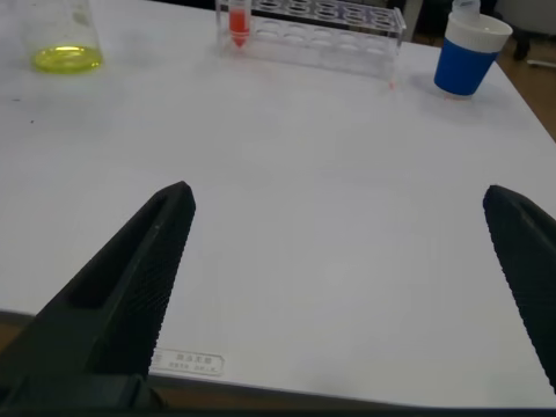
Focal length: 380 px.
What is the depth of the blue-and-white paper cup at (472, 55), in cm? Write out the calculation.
Actual span: about 6.6 cm
Edges: (442, 48), (494, 60)
Span in the image = sqrt((494 - 442)^2 + (60 - 48)^2) = 53 px
Distance = focal length * actual span / span in the image = 380 * 6.6 / 53 = 47.3 cm
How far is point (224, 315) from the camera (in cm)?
23.8
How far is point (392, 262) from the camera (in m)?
0.288
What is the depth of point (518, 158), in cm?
42.0
